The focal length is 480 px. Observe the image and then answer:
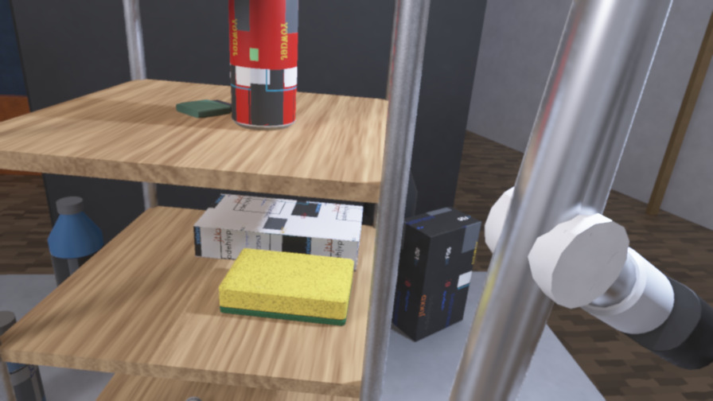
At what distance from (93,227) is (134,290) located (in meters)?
0.252

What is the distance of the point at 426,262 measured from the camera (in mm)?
625

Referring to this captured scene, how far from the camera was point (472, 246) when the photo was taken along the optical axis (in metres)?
0.674

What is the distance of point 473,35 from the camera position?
102.9 cm

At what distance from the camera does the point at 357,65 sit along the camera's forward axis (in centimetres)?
102.3

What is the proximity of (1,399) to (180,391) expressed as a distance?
0.195m

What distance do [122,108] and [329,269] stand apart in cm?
23.3

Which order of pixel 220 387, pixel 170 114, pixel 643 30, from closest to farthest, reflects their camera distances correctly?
pixel 643 30
pixel 170 114
pixel 220 387

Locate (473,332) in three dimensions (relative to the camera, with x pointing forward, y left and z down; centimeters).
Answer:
(33.1, -8.0, 9.1)

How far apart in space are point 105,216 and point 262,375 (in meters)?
0.877

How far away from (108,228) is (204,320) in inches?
31.66

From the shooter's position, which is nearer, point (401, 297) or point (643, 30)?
point (643, 30)

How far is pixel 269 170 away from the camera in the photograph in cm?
30.6

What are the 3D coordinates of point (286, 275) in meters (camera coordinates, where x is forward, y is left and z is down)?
(0.440, 0.064, 0.068)

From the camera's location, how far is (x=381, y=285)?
0.315 meters

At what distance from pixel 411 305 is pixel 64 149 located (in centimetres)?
47.5

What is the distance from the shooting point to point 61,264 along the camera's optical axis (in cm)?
63.0

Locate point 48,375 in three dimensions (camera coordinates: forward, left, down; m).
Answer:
(0.571, 0.364, 0.207)

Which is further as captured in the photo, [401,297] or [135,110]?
[401,297]

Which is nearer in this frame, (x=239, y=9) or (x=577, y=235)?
(x=577, y=235)

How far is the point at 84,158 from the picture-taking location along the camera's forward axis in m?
0.303

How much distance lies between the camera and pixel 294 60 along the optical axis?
385mm

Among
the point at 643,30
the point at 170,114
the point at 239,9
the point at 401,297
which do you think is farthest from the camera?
the point at 401,297
